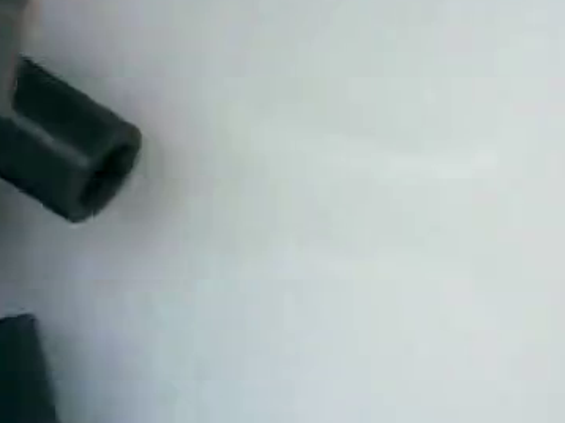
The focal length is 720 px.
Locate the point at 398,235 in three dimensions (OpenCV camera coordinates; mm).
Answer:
(38, 8, 232)

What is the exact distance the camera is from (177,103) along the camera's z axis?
227 mm

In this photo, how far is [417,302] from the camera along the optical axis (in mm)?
232

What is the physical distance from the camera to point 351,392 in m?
0.23

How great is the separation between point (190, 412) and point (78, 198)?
0.250 feet

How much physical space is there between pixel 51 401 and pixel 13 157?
0.216ft

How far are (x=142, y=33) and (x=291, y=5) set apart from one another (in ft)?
0.16

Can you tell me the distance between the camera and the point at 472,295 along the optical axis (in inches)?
9.22

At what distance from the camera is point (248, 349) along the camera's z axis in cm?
22.6

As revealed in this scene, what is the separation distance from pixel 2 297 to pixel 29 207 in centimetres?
2.8

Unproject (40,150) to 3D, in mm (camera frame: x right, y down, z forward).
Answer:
(-62, -15, 188)

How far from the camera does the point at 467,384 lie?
9.15 inches

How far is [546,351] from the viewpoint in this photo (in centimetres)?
23.6

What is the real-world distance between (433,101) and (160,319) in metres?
0.11

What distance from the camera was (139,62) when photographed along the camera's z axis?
0.23 metres

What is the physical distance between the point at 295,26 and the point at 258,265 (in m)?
0.08

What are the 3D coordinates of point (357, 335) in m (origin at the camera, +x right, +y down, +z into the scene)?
(0.024, 0.040, 0.229)

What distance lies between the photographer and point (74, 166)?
18.8cm
